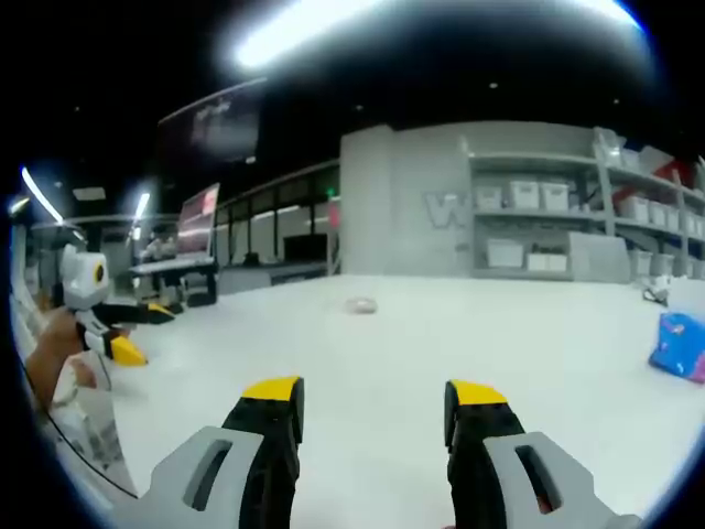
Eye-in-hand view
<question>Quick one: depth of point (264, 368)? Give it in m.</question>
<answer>0.255 meters</answer>
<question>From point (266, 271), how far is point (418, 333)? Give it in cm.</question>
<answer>213.1 centimeters</answer>
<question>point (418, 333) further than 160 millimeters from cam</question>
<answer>yes</answer>
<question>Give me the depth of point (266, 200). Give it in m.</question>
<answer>4.269 meters</answer>
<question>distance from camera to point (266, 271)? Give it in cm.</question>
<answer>219.6 centimeters</answer>
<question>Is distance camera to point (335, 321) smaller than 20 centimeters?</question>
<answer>no</answer>
